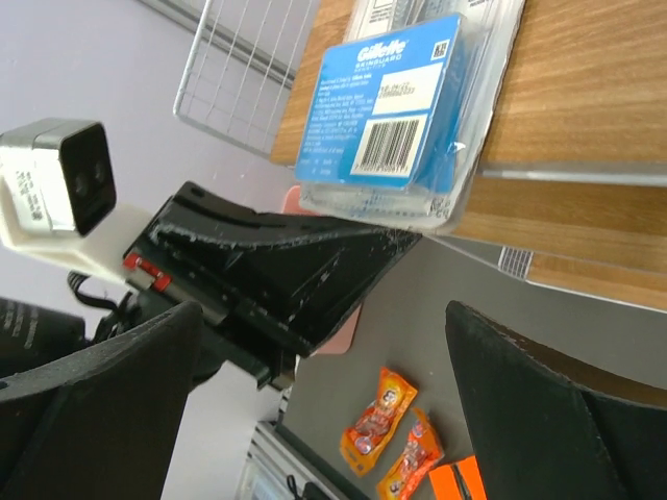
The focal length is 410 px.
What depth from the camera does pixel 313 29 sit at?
0.268 metres

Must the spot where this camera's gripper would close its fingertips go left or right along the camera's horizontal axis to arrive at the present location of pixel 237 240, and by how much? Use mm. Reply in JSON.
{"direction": "left", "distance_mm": 39}

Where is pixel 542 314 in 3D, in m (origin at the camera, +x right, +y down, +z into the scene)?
(0.266, 0.077, 0.517)

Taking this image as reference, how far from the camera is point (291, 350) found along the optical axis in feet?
0.657

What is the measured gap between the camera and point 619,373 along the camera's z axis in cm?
44.4

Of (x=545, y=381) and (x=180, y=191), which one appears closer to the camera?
(x=545, y=381)

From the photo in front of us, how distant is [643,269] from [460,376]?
18.3cm

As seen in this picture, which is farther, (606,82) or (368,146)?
(368,146)

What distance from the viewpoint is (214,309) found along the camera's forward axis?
17.5cm

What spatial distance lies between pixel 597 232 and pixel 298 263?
0.202 meters

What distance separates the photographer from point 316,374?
807mm

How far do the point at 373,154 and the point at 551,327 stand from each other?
0.451 m

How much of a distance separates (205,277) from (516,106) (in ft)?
0.463

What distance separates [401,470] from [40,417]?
623 millimetres

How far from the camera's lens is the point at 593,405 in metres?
0.067

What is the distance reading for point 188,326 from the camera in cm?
13.4

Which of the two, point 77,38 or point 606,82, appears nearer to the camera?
point 606,82

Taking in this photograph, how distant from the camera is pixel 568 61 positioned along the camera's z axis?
0.447 ft

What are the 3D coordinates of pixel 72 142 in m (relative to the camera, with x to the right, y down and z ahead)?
(-0.103, -0.044, 0.160)

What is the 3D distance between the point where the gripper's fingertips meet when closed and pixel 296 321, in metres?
0.053

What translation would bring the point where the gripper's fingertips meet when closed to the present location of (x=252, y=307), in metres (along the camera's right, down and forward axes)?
(-0.033, 0.005, 0.038)

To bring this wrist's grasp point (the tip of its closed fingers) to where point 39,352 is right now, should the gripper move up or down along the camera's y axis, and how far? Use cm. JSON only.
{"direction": "down", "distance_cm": 2.4}

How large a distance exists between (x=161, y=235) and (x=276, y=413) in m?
0.815

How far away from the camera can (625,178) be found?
0.124 meters

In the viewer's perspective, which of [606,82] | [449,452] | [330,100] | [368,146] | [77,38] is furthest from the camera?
[77,38]

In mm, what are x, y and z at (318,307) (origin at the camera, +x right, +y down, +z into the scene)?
(-7, 27, 201)

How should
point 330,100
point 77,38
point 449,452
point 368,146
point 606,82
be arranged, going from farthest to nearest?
1. point 77,38
2. point 449,452
3. point 330,100
4. point 368,146
5. point 606,82
